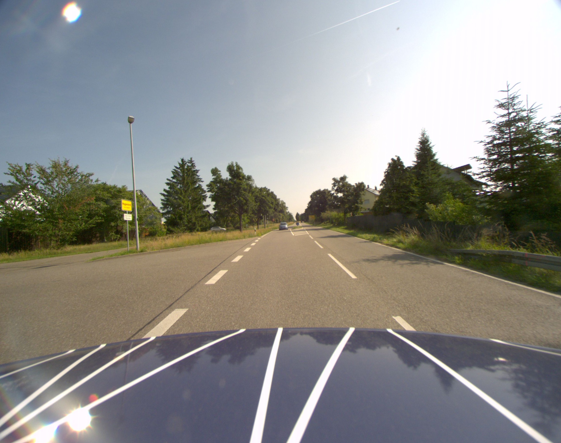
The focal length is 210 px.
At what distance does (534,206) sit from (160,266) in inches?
602

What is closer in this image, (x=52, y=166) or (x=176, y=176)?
(x=52, y=166)

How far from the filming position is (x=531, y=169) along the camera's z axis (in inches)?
319

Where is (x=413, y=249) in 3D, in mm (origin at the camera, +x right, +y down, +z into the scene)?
(5843, 1244, 9316)

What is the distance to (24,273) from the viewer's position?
9.65 meters

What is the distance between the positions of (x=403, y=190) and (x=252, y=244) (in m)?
14.2

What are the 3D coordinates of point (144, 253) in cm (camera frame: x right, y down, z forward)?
(-799, 188, 1246)

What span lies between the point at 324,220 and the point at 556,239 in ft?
169

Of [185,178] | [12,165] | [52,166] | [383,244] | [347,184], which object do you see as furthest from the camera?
[185,178]

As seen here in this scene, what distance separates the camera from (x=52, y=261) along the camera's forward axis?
1415cm

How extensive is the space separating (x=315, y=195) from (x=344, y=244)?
46.4 m

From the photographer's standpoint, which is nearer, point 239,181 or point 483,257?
point 483,257

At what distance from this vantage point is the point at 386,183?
20.4 m

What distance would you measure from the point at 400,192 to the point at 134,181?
2106cm

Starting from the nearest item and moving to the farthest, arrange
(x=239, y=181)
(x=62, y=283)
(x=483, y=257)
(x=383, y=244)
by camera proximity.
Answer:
1. (x=483, y=257)
2. (x=62, y=283)
3. (x=383, y=244)
4. (x=239, y=181)

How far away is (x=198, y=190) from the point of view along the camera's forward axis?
44.8 m

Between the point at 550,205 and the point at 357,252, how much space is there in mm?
6877

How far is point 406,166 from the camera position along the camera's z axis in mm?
20274

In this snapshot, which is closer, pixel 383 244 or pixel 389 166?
pixel 383 244

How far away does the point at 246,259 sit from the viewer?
935cm

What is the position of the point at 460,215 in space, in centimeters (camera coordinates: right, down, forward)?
(921, -32, 1081)

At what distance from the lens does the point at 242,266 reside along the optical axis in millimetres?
7938

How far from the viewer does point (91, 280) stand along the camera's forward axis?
723 centimetres
